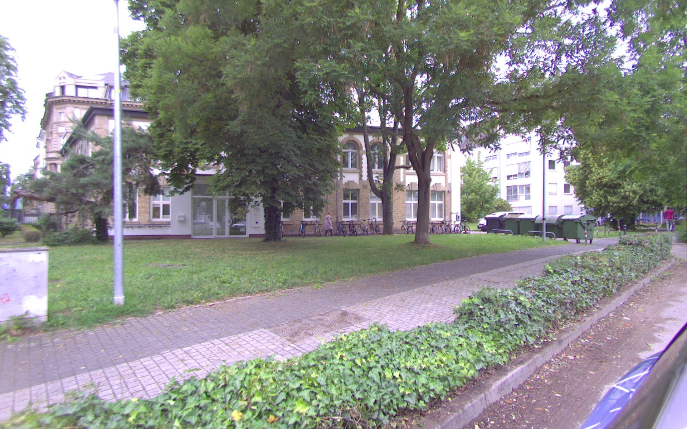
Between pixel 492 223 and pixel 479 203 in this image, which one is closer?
pixel 492 223

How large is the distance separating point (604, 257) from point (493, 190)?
38.0 metres

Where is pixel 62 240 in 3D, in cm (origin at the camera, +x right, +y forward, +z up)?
(-1263, 1620, -133)

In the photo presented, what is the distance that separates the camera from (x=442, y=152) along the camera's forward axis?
2823 centimetres

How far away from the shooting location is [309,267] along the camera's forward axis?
8291 mm

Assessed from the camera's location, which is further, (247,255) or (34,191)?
(34,191)

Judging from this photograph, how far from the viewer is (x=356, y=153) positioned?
87.0 feet

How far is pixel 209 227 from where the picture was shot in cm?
2334

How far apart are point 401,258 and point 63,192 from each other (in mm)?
14531

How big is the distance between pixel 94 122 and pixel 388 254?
20.7 meters

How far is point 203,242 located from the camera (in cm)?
1744

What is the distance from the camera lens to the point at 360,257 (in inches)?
411

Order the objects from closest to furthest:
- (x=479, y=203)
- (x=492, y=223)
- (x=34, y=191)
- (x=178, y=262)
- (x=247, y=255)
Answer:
(x=178, y=262) < (x=247, y=255) < (x=34, y=191) < (x=492, y=223) < (x=479, y=203)

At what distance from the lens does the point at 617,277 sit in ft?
19.6

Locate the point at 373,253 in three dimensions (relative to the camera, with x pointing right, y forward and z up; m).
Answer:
(1.11, 11.26, -1.32)

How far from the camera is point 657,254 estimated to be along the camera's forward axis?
8.94 meters

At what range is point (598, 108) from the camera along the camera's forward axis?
5.87 metres

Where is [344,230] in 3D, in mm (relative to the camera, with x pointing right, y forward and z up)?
(353, 23928, -1298)

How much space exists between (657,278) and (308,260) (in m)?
8.07

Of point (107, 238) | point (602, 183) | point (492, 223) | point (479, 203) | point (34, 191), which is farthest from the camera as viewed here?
point (479, 203)

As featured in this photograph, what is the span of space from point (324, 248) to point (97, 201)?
10852 mm

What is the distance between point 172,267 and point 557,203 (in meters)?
52.0

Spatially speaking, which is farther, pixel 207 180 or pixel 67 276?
pixel 207 180
